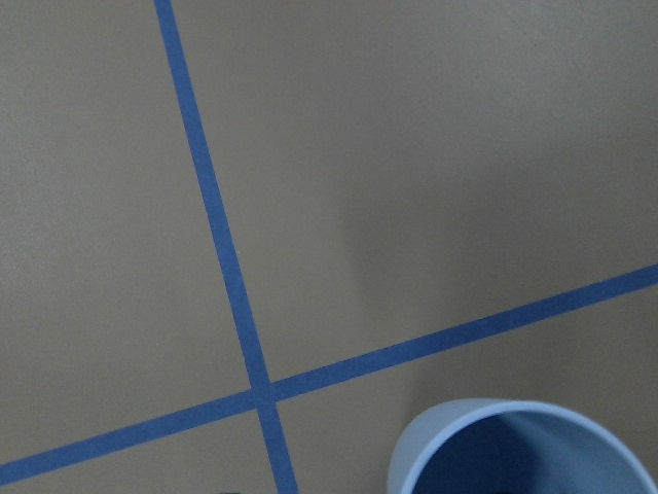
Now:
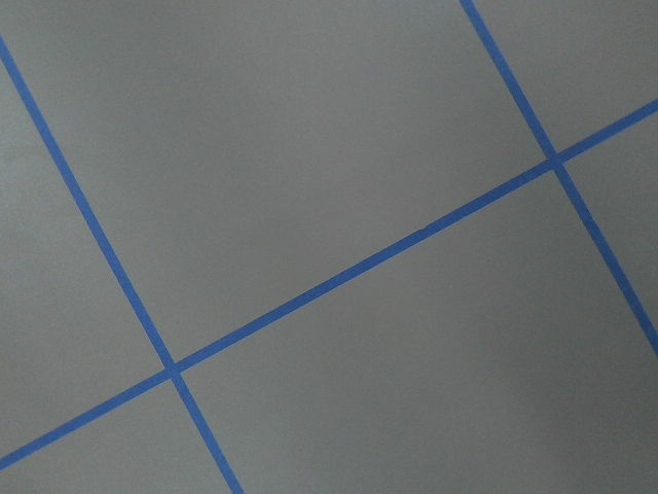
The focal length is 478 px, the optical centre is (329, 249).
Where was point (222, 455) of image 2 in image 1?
out of view
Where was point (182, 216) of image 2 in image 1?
[338, 142]
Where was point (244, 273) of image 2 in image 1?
[422, 251]
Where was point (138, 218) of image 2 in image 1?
[266, 132]
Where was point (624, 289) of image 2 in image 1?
out of view
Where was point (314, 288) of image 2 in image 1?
[540, 302]
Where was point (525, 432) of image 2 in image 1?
out of view
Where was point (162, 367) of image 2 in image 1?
[246, 386]
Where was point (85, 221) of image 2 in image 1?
[181, 120]
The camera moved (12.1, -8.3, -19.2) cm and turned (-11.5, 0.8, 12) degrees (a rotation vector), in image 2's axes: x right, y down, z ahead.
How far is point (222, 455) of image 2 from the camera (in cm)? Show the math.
Match in image 1: out of view, so can't triangulate
Estimated depth ≈ 44.8 cm
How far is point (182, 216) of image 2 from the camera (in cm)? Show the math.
Match in image 1: (338, 142)
Lens distortion: small
Corrected for the turn = (338, 142) rotated by (11.5, -0.8, -12) degrees = (297, 37)
Parallax in y = 37 - 216 = -179 px
Pixels from centre = 37 - 249 = -212 px
Depth = (focal length · move down - pixels from centre · move ahead) / parallax = (478 · (-8.3) - (-212) · (-19.2)) / (-179) = (-3967.4 - 4070.4) / (-179) = -8037.8 / (-179) = 44.9 cm
